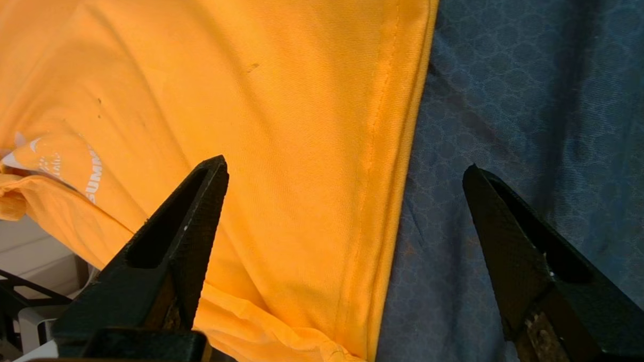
Give me the depth of the garment at column 241, row 96.
180 mm
What's the distance between the surface at column 315, row 274 and the garment at column 241, row 96?
101 mm
Please compute the straight-line distance between the surface at column 570, row 62 and the surface at column 86, row 121.
293 mm
